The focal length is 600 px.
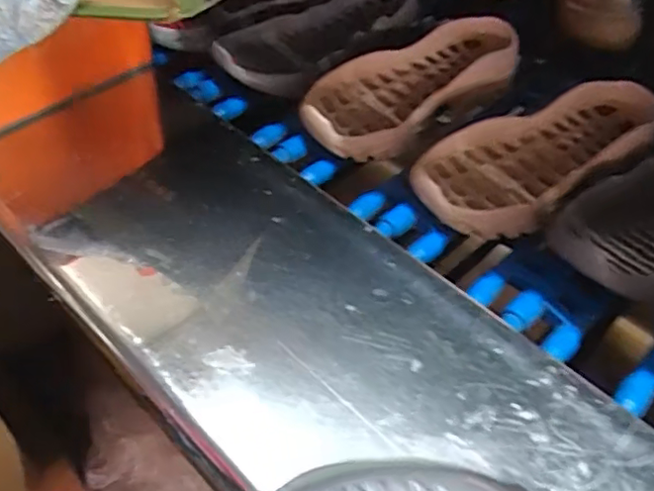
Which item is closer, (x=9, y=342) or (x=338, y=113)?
(x=338, y=113)

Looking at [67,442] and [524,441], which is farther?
[67,442]

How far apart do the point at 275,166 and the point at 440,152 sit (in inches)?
6.45

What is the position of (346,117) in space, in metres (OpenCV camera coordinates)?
(0.021, -0.138, 0.646)

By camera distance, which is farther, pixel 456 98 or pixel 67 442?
pixel 67 442

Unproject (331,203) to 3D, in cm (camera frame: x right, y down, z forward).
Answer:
(0.4, -3.8, 54.1)

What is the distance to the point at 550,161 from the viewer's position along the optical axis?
60.5 centimetres

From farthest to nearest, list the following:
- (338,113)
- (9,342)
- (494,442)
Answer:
(9,342) → (338,113) → (494,442)

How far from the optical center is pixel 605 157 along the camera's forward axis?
23.28 inches

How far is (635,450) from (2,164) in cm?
57.9

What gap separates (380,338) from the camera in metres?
0.44

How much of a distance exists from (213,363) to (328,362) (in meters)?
0.08

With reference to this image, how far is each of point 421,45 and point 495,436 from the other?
0.45 metres

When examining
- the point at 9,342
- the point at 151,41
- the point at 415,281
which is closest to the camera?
the point at 415,281

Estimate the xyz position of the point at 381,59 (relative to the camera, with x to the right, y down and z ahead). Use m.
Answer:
(0.060, -0.206, 0.669)

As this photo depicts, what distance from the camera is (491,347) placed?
443mm

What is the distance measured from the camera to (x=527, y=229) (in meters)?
0.56

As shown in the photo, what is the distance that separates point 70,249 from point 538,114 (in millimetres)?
502

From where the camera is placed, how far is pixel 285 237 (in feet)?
1.65

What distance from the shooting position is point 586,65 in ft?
2.49

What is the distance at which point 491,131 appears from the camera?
0.61 meters

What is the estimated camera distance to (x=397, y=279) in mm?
481

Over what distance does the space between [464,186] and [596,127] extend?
0.16 meters
